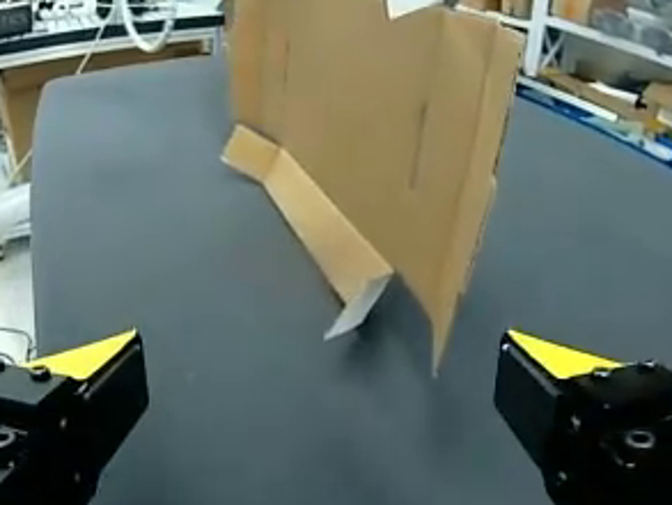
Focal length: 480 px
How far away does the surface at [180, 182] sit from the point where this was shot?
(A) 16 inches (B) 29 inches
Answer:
A
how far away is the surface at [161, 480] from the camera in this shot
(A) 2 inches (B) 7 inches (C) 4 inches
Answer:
B
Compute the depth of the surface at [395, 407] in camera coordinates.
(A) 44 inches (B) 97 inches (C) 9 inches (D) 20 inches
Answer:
C
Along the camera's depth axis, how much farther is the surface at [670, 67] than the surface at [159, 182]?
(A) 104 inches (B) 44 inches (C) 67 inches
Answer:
C
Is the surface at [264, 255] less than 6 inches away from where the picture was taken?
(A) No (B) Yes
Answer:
A
